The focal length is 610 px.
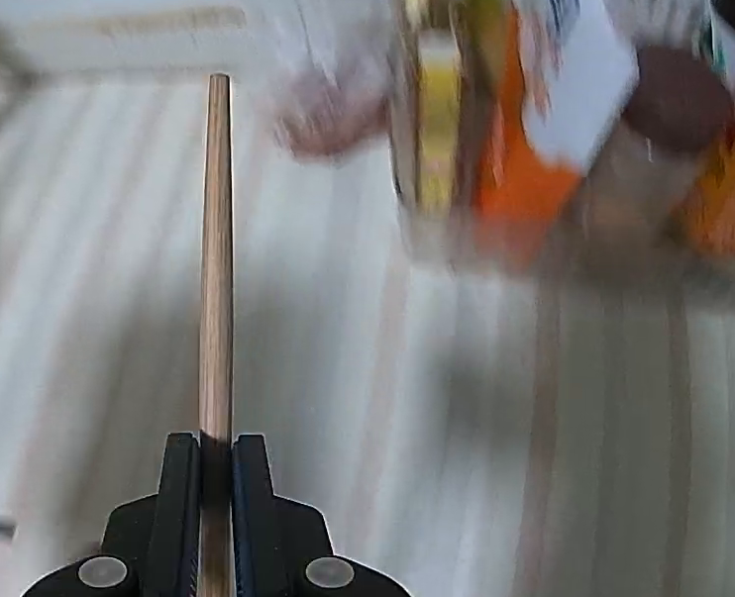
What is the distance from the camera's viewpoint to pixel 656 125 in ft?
0.827

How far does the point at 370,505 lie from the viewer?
0.285 meters

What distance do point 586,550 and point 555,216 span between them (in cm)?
16.4

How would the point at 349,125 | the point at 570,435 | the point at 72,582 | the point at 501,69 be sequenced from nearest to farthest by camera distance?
the point at 72,582 < the point at 501,69 < the point at 570,435 < the point at 349,125

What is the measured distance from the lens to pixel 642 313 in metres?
0.333

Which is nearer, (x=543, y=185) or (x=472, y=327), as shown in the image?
(x=543, y=185)

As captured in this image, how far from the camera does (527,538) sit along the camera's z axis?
27.9cm

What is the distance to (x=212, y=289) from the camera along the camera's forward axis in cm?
12.8

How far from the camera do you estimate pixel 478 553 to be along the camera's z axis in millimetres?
275

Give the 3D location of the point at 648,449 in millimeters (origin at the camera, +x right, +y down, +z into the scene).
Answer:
(155, 79, 298)

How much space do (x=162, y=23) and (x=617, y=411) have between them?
38.2 cm

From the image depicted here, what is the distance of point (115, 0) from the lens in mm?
367

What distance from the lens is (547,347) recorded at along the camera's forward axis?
1.060ft

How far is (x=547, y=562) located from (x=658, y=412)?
0.102m

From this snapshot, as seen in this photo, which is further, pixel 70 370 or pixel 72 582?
pixel 70 370

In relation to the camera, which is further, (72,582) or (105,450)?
(105,450)

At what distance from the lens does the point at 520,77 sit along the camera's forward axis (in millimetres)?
258

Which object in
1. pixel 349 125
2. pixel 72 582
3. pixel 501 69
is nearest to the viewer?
pixel 72 582

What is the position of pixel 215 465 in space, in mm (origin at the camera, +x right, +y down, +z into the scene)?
(-30, 35, 119)

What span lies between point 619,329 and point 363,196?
0.561 feet

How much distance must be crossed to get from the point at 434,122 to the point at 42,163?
0.285 m

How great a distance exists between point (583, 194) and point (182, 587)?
272 mm

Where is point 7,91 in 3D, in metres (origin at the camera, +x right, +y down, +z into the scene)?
(-0.289, -0.176, 0.419)
